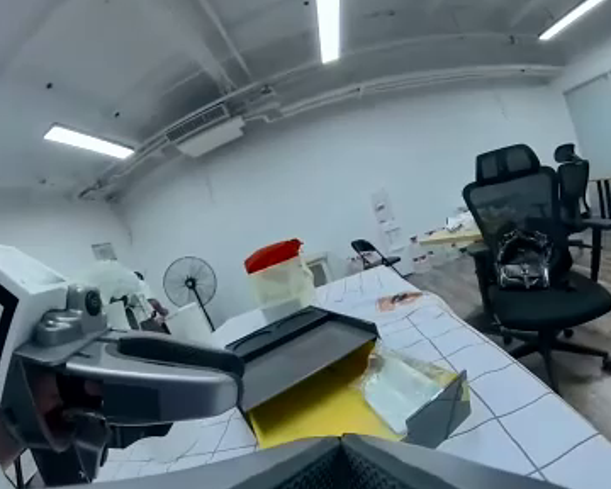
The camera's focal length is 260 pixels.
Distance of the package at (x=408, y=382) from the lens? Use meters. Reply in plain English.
The distance between the lens and the package at (x=408, y=382) is 0.24 meters.

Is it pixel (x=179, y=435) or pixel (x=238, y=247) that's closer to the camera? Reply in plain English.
Measured from the camera, the closer of pixel (x=179, y=435) and pixel (x=238, y=247) is pixel (x=179, y=435).

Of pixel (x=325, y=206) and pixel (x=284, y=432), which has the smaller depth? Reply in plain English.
Comparing pixel (x=325, y=206) and pixel (x=284, y=432), the smaller distance from the camera belongs to pixel (x=284, y=432).

